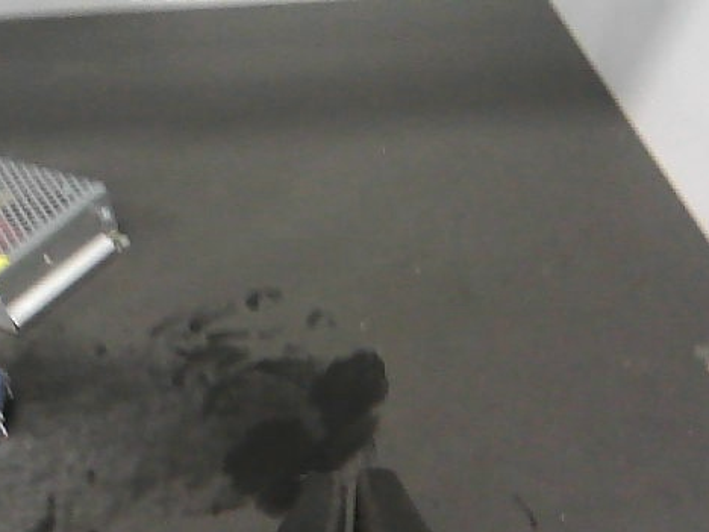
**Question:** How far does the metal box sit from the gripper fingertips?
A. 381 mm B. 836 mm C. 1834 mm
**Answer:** A.

